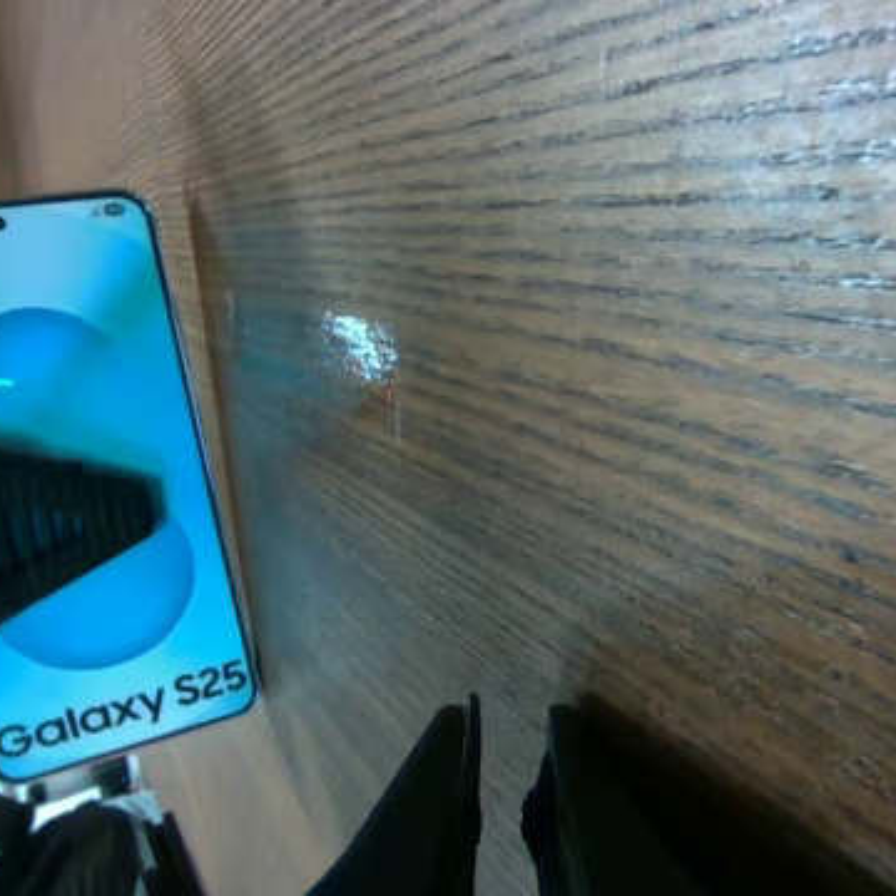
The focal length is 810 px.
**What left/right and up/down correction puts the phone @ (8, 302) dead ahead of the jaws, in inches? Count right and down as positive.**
-4.5, -1.0

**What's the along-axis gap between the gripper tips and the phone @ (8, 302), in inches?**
4.2

